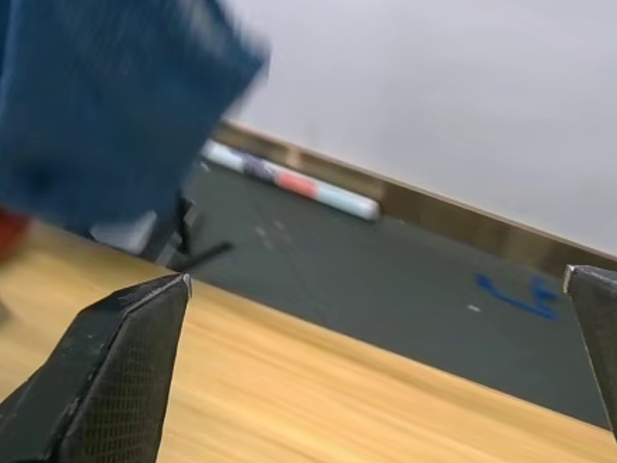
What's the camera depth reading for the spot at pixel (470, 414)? approx. 10 inches
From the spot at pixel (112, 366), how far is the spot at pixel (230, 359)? approx. 9 inches
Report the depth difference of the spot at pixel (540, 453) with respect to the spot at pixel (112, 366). approx. 7 inches
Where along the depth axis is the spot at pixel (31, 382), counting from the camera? approx. 3 inches
